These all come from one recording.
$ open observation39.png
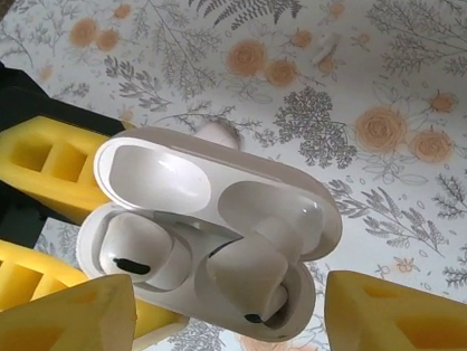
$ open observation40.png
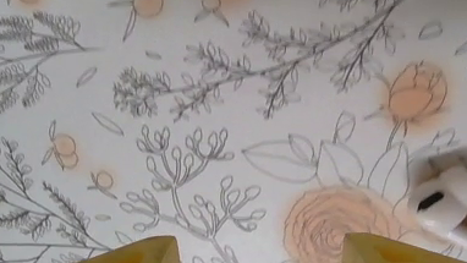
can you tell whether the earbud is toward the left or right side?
right
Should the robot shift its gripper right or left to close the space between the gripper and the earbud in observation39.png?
left
